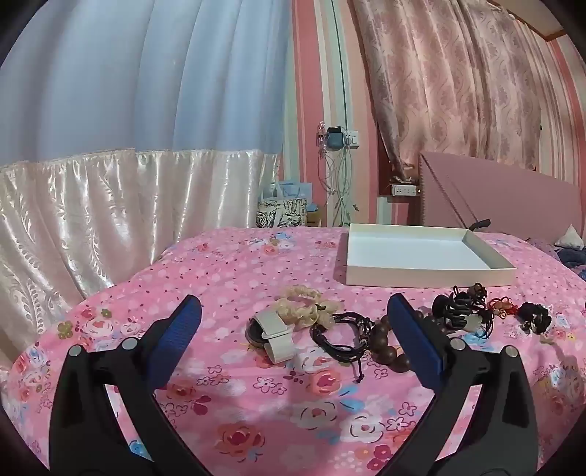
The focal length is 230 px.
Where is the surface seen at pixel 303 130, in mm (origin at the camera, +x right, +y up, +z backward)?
(66, 588, -1198)

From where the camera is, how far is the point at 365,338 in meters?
0.204

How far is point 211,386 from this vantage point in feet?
0.513

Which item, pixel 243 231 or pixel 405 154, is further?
pixel 405 154

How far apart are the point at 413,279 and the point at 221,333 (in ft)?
0.883

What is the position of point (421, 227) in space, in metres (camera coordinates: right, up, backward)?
(0.313, 0.016, -0.487)

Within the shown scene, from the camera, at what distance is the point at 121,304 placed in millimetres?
241

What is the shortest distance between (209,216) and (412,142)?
1.077m

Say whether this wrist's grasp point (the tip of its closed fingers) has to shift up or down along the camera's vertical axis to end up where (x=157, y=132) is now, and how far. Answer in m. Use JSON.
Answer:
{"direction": "up", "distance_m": 0.251}

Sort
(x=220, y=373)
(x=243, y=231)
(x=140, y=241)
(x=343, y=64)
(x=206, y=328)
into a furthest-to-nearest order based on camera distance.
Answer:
(x=343, y=64) > (x=243, y=231) > (x=140, y=241) > (x=206, y=328) > (x=220, y=373)

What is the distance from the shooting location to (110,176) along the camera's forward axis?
288mm

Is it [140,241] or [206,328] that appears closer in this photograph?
[206,328]

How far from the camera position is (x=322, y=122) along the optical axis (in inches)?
45.48

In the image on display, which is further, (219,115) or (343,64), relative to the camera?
(343,64)

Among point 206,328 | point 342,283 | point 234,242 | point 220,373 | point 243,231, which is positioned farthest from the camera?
point 243,231

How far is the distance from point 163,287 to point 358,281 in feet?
0.963

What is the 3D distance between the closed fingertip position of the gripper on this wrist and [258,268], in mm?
261

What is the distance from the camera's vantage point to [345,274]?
1.177 feet

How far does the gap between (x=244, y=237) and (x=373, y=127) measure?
98.2cm

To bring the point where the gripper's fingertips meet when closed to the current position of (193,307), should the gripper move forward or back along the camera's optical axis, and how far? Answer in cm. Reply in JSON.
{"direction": "back", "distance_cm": 3.6}

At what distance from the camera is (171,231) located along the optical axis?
48.3cm

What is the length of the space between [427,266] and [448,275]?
72 mm

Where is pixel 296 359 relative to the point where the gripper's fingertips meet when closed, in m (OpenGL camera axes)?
(0.004, -0.085, -0.064)

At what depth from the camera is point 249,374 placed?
175 mm

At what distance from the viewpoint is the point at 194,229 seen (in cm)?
58.0

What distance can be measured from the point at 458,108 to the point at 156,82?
141.2 centimetres

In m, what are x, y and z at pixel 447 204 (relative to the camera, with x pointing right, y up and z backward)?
(0.808, 0.153, -0.969)
